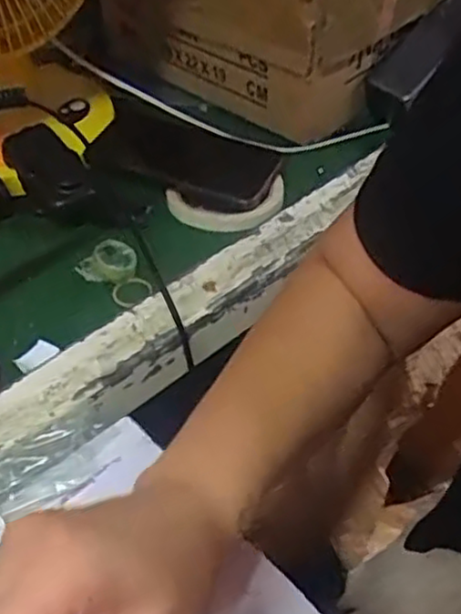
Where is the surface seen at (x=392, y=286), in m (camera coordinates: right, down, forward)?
(0.087, -0.010, 0.385)

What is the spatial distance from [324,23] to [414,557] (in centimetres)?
40.9

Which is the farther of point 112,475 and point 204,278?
point 204,278

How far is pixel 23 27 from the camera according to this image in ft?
1.870

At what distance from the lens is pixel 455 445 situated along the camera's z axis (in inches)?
40.41

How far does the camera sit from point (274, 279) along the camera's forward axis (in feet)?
1.766

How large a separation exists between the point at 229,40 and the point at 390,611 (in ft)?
1.641

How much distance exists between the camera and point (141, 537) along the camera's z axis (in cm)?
24.5

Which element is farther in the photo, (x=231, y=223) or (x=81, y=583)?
(x=231, y=223)

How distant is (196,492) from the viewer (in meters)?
0.285

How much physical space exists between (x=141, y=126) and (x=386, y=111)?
22.8cm

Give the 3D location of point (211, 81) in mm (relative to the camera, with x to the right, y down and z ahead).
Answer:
(-19, -216, 698)

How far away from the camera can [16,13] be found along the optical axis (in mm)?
564

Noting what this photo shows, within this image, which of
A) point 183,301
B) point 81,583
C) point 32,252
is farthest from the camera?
point 32,252

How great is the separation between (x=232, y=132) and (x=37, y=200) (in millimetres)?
192

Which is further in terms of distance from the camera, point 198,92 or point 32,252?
point 198,92

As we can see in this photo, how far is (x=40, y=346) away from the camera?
49.6 cm

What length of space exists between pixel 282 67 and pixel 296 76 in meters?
0.016

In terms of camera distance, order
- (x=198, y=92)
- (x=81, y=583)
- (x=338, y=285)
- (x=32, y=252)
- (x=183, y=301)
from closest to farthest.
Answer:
(x=81, y=583)
(x=338, y=285)
(x=183, y=301)
(x=32, y=252)
(x=198, y=92)

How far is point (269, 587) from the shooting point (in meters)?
0.369

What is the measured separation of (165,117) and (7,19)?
165mm

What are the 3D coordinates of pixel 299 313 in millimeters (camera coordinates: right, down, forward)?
(39, 5, 401)

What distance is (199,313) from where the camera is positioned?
50.5cm
